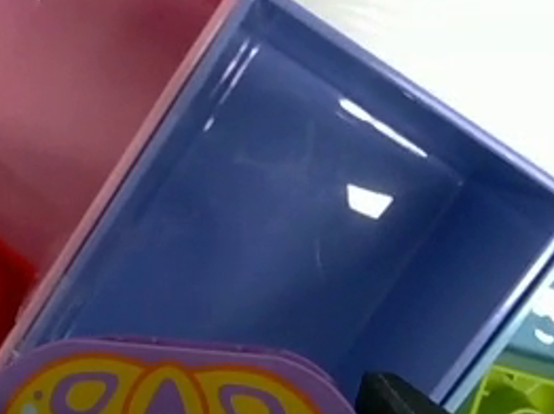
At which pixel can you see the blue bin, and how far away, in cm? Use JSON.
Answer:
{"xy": [345, 235], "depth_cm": 22.5}

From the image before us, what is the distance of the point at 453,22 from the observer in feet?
0.738

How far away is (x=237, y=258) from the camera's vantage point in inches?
8.85

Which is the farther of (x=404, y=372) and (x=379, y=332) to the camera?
(x=379, y=332)

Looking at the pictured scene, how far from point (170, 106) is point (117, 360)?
51 millimetres

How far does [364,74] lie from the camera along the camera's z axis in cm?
16.8

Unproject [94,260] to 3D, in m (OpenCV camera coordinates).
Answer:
(-0.037, 0.011, 0.164)

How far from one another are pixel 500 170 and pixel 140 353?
3.24 inches

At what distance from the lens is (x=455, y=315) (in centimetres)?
17.4

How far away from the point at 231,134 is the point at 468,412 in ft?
0.306

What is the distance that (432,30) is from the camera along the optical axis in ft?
0.738

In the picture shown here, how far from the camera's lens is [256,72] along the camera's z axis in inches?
8.62

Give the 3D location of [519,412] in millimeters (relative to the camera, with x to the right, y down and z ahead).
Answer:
(60, 51, 210)

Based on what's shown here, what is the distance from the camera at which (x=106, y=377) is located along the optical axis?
4.83 inches

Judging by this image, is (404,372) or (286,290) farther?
(286,290)

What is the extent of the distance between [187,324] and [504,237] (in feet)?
0.296

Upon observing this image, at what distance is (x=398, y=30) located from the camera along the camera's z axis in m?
0.225
